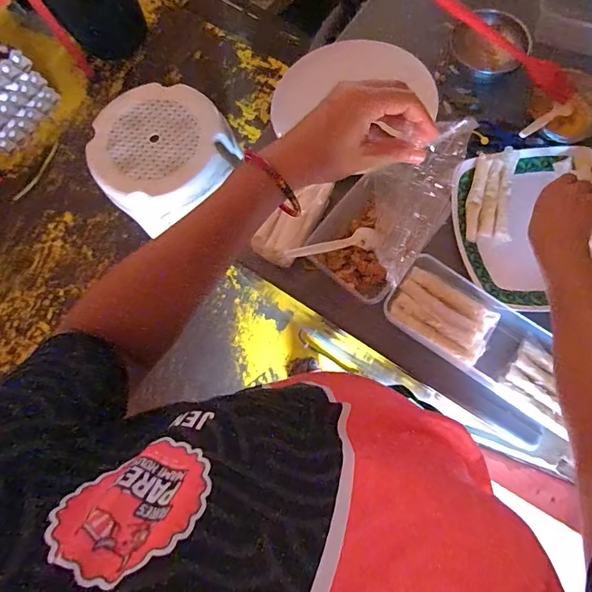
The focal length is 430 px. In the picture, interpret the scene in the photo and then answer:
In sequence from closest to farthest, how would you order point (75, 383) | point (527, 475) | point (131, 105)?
point (75, 383) < point (527, 475) < point (131, 105)

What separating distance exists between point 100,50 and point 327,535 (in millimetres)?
1849

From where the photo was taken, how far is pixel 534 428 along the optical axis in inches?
20.08

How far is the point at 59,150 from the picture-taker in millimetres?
1675

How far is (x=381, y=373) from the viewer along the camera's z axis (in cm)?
131.1

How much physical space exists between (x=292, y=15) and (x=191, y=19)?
16.27 inches

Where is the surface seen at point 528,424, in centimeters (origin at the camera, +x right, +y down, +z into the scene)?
(28.2, 15.0, 51.3)

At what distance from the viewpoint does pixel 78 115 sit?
66.23 inches

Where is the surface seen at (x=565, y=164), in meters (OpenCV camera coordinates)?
(0.376, -0.184, 0.549)

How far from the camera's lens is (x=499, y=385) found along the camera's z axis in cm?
51.2

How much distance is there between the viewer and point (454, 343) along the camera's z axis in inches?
19.68

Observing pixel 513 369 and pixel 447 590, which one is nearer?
pixel 447 590

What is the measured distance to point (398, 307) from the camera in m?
0.517

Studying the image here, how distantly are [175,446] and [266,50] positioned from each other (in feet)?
6.100

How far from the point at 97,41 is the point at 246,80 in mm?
539

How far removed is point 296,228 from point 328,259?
0.059 metres

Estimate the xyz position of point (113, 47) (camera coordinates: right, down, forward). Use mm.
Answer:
(-677, -942, 1588)

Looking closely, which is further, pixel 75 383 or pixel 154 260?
pixel 154 260

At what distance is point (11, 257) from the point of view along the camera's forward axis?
5.148ft

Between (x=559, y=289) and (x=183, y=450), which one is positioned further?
(x=559, y=289)

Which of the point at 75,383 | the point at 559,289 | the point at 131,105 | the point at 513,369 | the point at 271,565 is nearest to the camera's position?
the point at 271,565

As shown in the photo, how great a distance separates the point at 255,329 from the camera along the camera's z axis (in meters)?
1.413

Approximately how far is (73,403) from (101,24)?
1656mm
